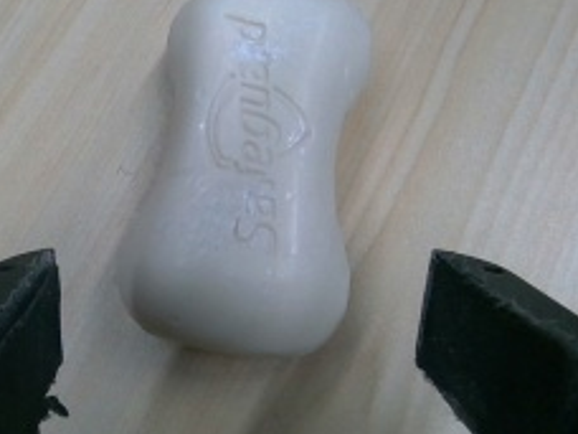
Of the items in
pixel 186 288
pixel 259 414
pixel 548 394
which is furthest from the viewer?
pixel 259 414

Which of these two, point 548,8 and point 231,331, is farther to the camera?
point 548,8

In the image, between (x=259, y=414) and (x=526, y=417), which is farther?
(x=259, y=414)

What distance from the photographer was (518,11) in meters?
0.171

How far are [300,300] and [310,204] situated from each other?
2.0 cm

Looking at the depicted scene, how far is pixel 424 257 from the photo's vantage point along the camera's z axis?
14.6 centimetres

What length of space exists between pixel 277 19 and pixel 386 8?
5.1 centimetres

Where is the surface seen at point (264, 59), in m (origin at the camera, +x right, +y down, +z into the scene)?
(-0.006, -0.035, 0.127)

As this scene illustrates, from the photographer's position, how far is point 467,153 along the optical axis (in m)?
0.156

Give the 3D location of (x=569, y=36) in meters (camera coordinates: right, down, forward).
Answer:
(0.075, -0.049, 0.169)

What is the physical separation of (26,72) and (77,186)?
4.2 centimetres

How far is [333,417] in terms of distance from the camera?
13.3 centimetres

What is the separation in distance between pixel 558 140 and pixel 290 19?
0.079 m

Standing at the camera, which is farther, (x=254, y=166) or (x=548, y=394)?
(x=254, y=166)

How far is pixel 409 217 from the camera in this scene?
0.150 meters

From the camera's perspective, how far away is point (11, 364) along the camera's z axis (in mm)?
69

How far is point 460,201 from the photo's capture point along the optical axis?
15.2 cm

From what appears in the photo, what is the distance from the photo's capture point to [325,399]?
0.134 m

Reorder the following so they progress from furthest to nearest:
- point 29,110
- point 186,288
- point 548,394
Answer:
point 29,110, point 186,288, point 548,394

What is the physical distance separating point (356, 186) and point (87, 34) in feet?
0.304

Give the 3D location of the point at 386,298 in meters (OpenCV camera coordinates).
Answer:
(0.024, 0.020, 0.142)

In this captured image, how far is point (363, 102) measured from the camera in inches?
6.29

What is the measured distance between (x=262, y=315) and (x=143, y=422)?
0.046m
